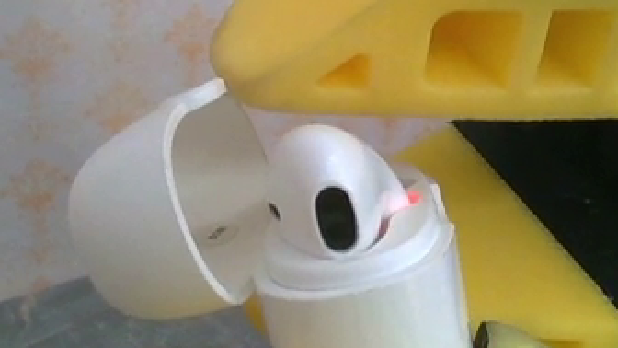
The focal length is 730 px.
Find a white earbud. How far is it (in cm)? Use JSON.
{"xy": [331, 196], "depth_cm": 6.6}
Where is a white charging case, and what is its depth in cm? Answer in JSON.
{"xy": [370, 330], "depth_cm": 6.4}
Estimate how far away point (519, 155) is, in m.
0.15
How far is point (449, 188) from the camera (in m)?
0.14
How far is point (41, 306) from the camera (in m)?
0.63
